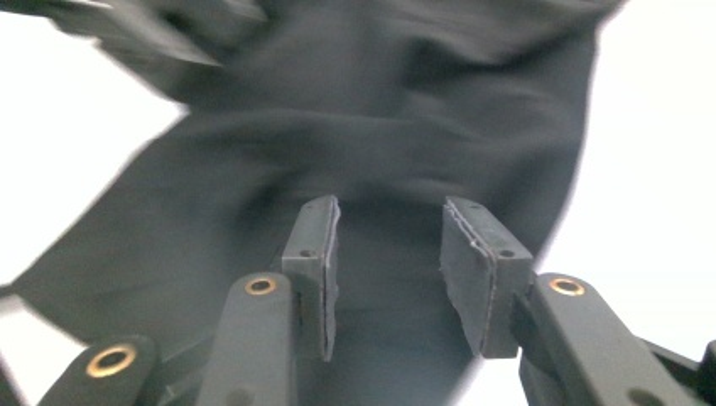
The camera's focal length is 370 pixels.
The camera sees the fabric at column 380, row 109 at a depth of 0.186 m.
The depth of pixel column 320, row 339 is 0.072 m.
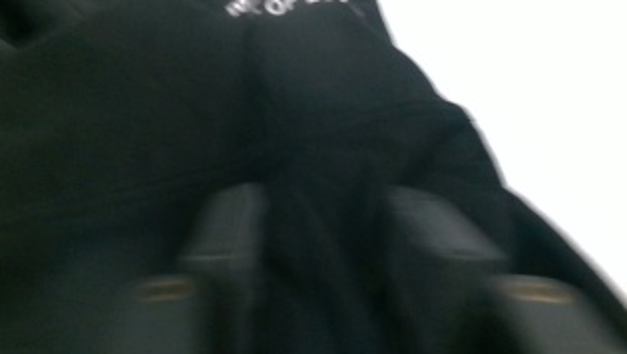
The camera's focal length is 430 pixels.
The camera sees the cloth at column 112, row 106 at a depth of 0.138 m.
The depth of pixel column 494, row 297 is 0.069 m.
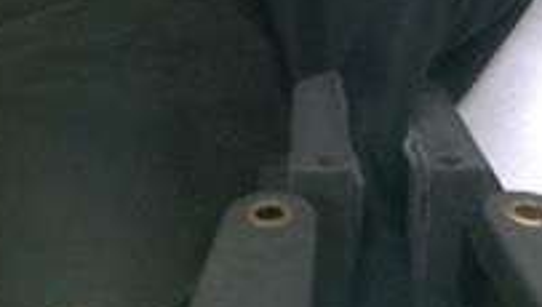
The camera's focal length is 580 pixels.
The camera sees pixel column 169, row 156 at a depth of 0.154 m.
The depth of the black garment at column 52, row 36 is 0.179 m.
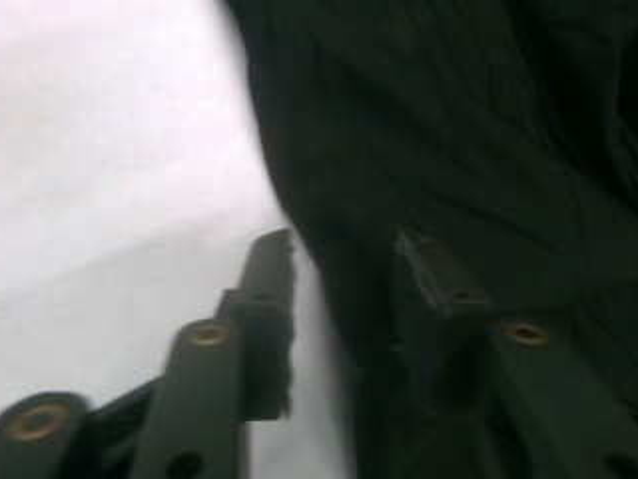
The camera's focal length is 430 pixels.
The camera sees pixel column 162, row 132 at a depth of 0.130 m.
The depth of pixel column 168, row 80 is 0.137 m.
